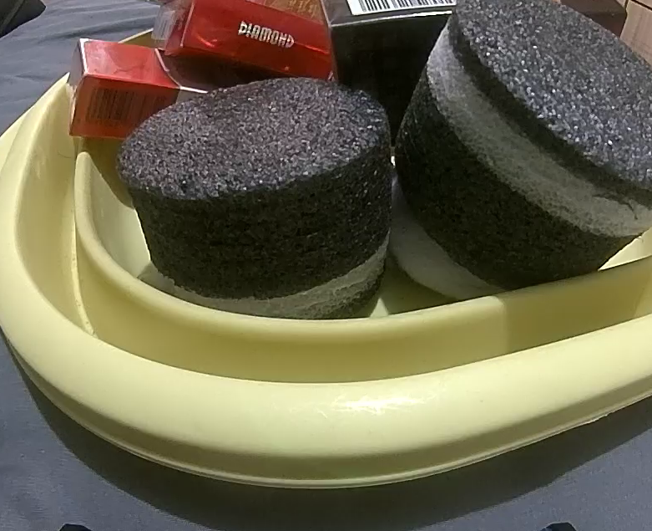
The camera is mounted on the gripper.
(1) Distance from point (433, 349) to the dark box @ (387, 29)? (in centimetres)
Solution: 9 centimeters
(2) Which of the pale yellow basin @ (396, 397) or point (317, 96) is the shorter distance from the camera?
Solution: The pale yellow basin @ (396, 397)
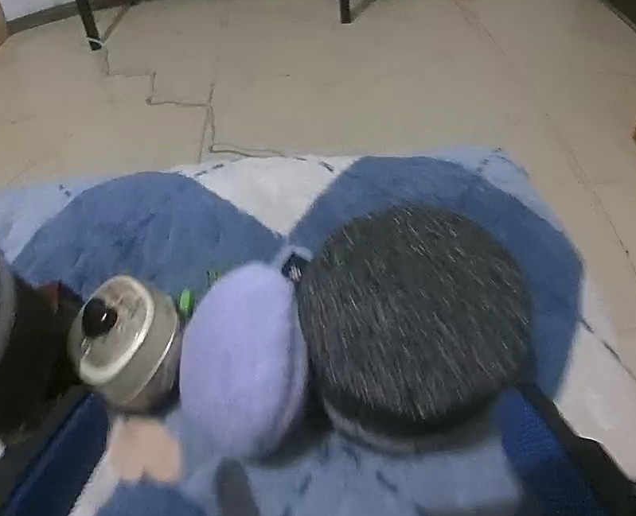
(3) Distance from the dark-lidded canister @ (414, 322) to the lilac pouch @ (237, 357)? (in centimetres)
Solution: 5 centimeters
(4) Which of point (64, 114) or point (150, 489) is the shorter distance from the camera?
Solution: Point (150, 489)
